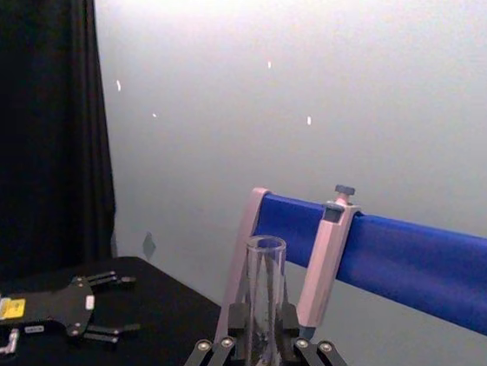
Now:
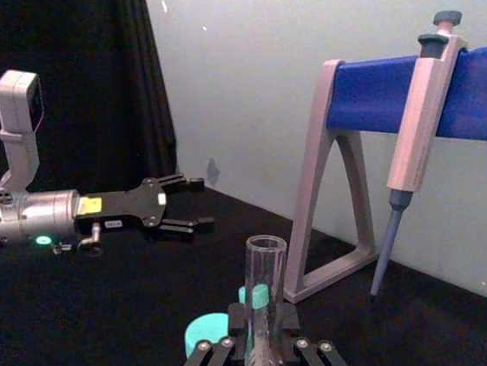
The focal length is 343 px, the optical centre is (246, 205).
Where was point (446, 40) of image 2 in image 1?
[343, 209]
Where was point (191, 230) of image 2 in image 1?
[115, 340]
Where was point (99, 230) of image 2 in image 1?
[17, 337]
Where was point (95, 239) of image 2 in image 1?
[12, 349]
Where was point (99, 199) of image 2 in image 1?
[22, 301]
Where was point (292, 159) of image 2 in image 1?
[226, 249]
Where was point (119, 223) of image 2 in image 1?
[41, 328]
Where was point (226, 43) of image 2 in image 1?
[173, 133]
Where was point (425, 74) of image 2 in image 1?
[327, 233]
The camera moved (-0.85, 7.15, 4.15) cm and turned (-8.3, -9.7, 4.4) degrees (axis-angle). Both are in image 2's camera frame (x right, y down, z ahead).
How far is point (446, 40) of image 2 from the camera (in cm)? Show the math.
Same point in image 1: (343, 209)
Lens distortion: small
Without the rotation = (343, 209) rotated by (8.3, 9.7, -4.4) degrees = (409, 147)
Disparity in y = 147 − 40 = 107 px
Pixels from centre = 147 − 205 = -58 px
Depth = (focal length × move down − pixels from centre × move ahead) ÷ disparity = (343 × 7.15 − (-58) × 4.15) ÷ 107 = (2452.45 − (-240.7)) ÷ 107 = 2693.15 ÷ 107 = 25.2 cm
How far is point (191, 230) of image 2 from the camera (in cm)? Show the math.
Same point in image 1: (115, 340)
Lens distortion: small
Without the rotation = (115, 340) rotated by (8.3, 9.7, -4.4) degrees = (190, 287)
Disparity in y = 287 − 230 = 57 px
Pixels from centre = 287 − 205 = 82 px
Depth = (focal length × move down − pixels from centre × move ahead) ÷ disparity = (343 × 7.15 − 82 × 4.15) ÷ 57 = (2452.45 − 340.3) ÷ 57 = 2112.15 ÷ 57 = 37.1 cm
